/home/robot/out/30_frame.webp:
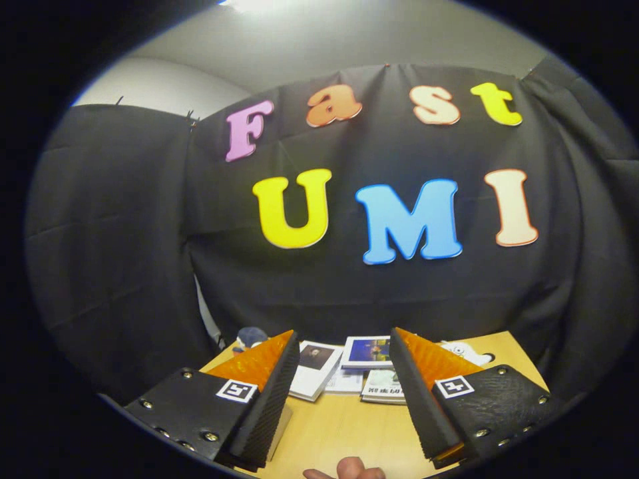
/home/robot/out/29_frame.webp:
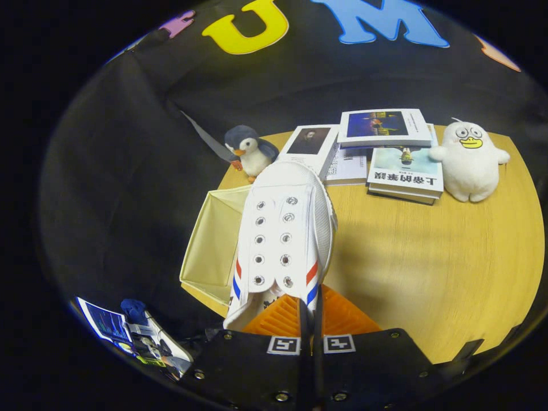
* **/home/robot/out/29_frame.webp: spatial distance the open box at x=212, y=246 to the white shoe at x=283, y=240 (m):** 0.41
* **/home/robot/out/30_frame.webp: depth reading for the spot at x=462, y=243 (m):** 0.65
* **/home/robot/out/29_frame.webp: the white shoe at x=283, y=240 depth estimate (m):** 0.13
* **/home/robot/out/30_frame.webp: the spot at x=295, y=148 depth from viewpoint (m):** 0.87
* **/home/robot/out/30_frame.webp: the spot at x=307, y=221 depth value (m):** 0.87
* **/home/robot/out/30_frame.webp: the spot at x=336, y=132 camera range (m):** 0.80
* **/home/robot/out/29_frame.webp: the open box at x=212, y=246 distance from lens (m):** 0.48
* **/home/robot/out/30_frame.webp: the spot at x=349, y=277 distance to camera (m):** 0.82
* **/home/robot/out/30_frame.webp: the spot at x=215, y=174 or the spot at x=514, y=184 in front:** spot at x=514, y=184
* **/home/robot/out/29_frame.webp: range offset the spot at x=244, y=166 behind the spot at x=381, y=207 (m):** 0.23
